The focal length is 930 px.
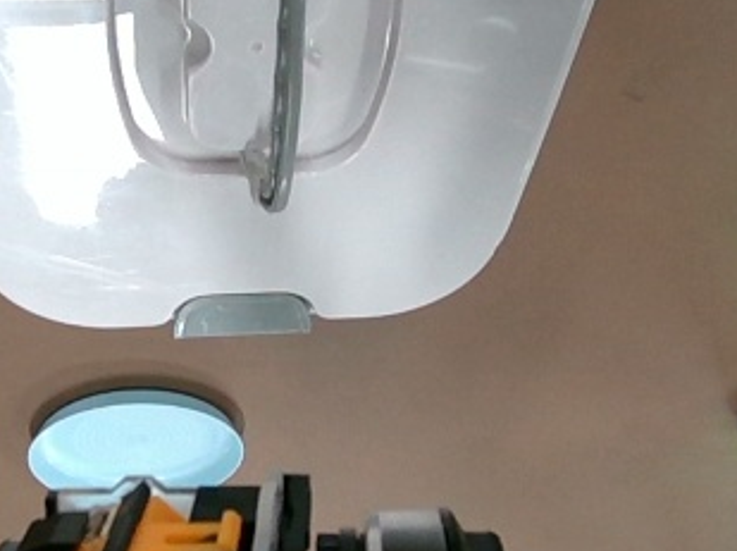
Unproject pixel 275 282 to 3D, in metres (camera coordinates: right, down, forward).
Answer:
(-0.042, 0.003, 0.411)

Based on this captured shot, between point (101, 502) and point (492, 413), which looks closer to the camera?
point (101, 502)

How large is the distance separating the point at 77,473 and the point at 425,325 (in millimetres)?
347

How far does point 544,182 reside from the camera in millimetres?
619

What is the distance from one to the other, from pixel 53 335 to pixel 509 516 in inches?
23.28

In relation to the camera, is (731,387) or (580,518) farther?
(580,518)

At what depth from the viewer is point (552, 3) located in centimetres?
32.1

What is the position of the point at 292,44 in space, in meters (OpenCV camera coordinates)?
(-0.025, -0.076, 0.298)

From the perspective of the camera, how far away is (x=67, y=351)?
0.691 meters

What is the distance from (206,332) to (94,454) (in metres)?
0.426

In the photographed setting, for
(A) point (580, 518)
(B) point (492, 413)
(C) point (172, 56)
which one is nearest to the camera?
(C) point (172, 56)

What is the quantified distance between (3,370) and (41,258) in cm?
35.9

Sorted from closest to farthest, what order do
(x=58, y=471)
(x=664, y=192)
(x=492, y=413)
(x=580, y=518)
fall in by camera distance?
(x=664, y=192) → (x=58, y=471) → (x=492, y=413) → (x=580, y=518)

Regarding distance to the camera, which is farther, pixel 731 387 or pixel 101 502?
pixel 731 387

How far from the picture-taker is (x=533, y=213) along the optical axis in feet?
2.116

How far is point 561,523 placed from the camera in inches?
43.19

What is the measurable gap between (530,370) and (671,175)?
24.0 cm

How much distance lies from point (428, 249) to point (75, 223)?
0.152 metres

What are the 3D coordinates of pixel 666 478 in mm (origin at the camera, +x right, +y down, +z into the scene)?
(323, 220, 1037)

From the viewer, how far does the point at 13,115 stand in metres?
0.319

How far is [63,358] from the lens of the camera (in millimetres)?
698

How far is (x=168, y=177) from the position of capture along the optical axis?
1.167 feet

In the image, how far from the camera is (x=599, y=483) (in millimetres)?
1019
